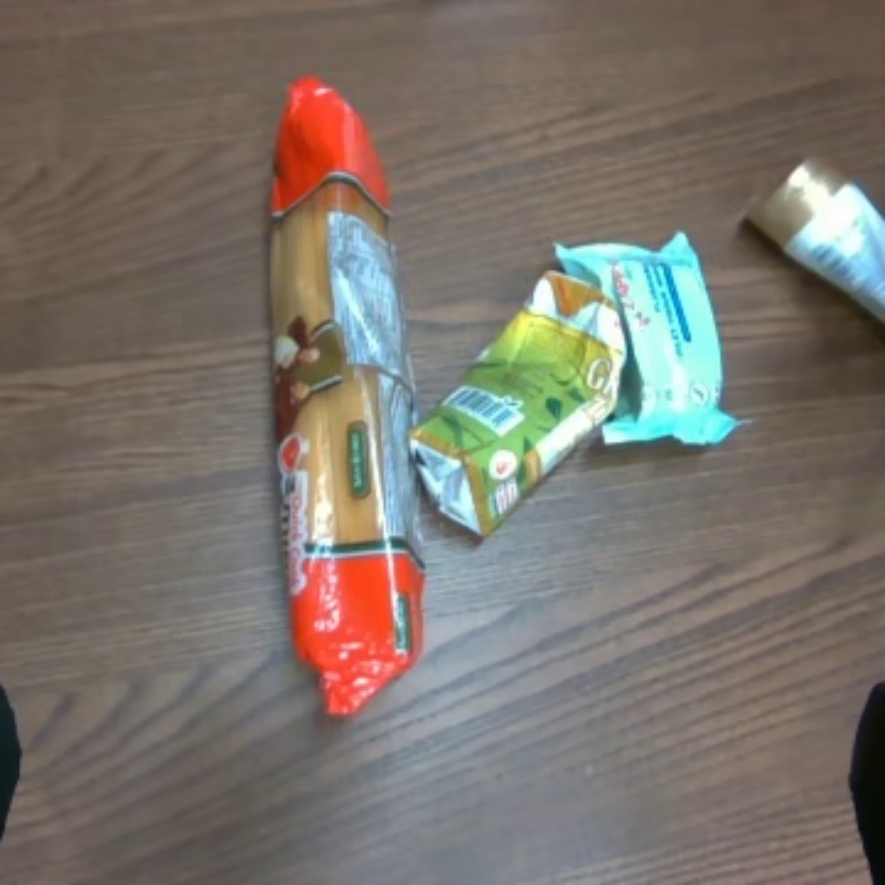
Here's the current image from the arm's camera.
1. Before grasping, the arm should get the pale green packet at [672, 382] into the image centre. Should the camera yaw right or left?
Right
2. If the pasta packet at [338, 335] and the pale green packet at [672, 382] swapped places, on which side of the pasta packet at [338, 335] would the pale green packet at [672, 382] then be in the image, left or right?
Left
